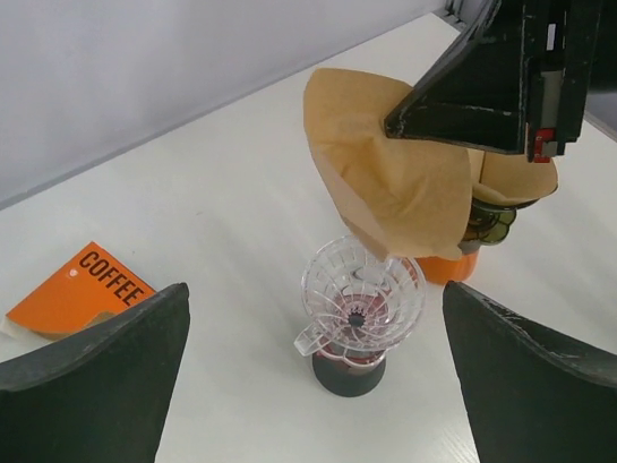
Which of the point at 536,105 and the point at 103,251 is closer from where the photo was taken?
the point at 536,105

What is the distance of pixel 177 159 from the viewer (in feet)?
2.36

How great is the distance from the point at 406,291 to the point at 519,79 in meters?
0.23

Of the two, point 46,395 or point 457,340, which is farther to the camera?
point 457,340

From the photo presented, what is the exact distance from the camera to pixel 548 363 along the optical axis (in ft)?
0.26

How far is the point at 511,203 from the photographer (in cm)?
41.4

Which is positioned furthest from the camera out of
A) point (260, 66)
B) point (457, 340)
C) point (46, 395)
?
point (260, 66)

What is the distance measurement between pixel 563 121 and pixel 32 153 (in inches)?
27.67

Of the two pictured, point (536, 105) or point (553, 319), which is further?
point (553, 319)

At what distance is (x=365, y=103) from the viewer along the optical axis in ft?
0.82

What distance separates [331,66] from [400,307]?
591 millimetres

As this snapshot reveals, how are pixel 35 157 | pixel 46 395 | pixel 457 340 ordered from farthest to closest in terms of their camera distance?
pixel 35 157
pixel 457 340
pixel 46 395

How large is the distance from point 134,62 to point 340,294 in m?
0.48

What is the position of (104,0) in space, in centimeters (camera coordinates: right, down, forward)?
(-25.9, -29.4, 57.0)

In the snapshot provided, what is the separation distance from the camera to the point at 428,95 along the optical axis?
23.8cm

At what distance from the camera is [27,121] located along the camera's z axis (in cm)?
62.4

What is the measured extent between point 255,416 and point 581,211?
1.845ft

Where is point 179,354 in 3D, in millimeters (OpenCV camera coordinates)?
(-40, 39, 139)

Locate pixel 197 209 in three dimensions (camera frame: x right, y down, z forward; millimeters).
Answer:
(-165, -32, 666)

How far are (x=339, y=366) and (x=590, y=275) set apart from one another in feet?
1.31

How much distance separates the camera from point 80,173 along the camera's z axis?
705 mm

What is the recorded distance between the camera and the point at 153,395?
11.7cm

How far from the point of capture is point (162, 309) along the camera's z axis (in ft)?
0.41
